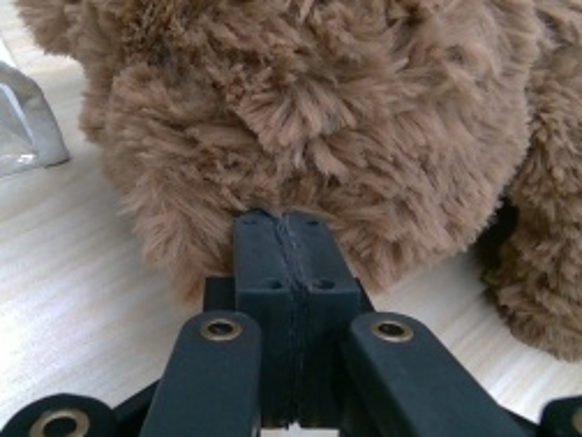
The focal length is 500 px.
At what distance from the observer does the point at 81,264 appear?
16.7cm

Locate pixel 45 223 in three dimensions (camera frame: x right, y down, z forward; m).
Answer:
(-0.089, 0.002, 0.173)

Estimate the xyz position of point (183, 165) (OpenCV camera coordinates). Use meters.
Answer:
(-0.026, -0.013, 0.118)

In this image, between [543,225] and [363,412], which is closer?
[363,412]

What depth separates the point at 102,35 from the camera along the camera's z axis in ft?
0.37

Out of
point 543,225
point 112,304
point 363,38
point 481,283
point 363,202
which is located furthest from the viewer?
point 481,283

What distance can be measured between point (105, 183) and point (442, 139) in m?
0.13

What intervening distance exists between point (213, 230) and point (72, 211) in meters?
0.08

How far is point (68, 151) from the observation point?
0.626 ft

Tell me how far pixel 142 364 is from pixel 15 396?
0.123 feet

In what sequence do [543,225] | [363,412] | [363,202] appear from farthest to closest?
1. [543,225]
2. [363,202]
3. [363,412]

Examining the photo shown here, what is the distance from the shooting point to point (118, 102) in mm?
114

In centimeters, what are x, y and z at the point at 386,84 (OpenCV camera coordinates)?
(2.1, -3.0, 11.4)

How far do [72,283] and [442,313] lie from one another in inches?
5.33

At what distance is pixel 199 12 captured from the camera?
10.1 cm

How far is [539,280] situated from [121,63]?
0.531ft

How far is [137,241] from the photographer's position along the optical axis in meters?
0.18

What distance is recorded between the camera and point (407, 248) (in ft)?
0.46

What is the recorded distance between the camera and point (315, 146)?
4.63 inches

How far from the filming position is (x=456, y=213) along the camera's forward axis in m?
0.14

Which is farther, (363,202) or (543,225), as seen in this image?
(543,225)

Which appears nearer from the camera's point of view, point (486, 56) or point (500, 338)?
point (486, 56)

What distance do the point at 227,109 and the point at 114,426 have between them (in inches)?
2.86
